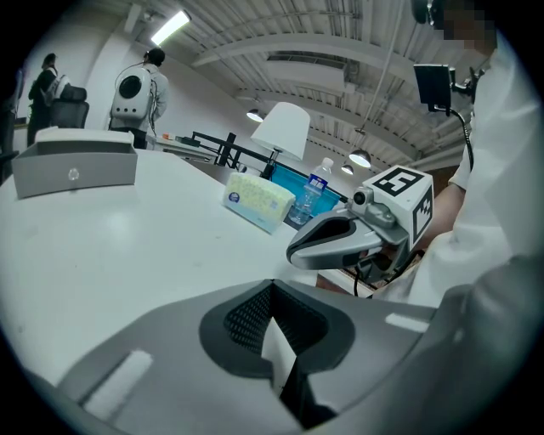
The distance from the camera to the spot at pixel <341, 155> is 4.1 m.
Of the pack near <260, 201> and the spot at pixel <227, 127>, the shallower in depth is the pack near <260, 201>.
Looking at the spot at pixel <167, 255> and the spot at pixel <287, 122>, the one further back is the spot at pixel <287, 122>.
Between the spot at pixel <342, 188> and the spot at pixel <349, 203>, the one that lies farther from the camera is the spot at pixel <342, 188>.
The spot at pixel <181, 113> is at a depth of 2.5 m.
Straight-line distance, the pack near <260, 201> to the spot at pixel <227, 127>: 4.7 m.
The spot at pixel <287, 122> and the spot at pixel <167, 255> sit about 0.5 m from each other.
